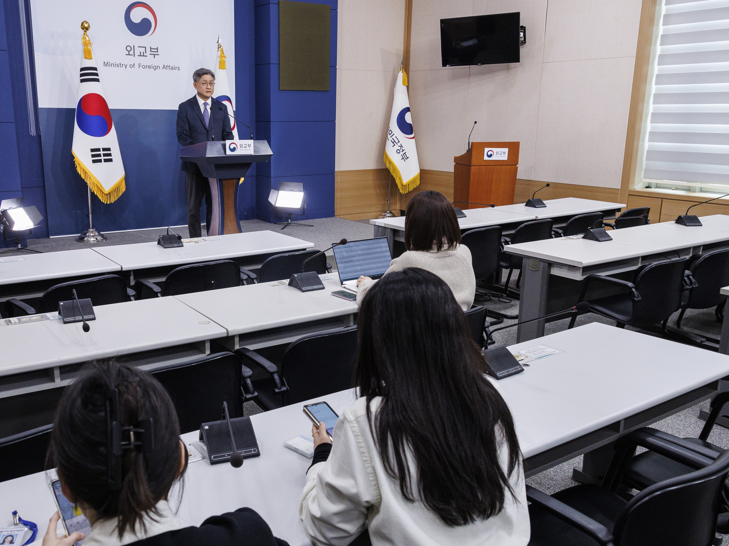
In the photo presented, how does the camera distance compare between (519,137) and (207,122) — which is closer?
(207,122)

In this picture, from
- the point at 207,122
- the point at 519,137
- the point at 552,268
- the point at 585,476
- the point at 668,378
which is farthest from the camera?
the point at 519,137

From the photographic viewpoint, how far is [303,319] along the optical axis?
2708 mm

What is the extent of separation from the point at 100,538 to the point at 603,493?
1.54m

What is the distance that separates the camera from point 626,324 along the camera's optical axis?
418cm

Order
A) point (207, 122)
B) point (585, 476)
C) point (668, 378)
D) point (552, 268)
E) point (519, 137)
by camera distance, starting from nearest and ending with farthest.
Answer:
point (668, 378) < point (585, 476) < point (552, 268) < point (207, 122) < point (519, 137)

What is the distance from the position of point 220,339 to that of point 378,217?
700 centimetres

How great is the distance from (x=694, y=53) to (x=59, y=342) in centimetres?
684

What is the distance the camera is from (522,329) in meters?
4.26

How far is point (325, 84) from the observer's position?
8.42 metres

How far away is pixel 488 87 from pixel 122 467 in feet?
27.7

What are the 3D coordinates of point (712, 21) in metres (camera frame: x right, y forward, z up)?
(3.44, 6.66, 2.50)

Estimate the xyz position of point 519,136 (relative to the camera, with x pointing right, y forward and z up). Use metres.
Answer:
(1.96, 8.35, 1.74)

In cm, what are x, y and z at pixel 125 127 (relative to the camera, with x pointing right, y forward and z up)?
(-276, 721, 169)

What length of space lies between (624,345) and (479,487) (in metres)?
1.49

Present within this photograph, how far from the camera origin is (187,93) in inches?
298

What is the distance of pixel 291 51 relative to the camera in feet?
26.3

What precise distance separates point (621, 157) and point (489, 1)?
2762 millimetres

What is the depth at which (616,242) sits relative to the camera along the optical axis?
4.50m

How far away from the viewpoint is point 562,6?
7.71 m

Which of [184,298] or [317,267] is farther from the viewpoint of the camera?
[317,267]

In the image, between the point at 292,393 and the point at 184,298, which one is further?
the point at 184,298

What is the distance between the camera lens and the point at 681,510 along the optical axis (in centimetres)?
149
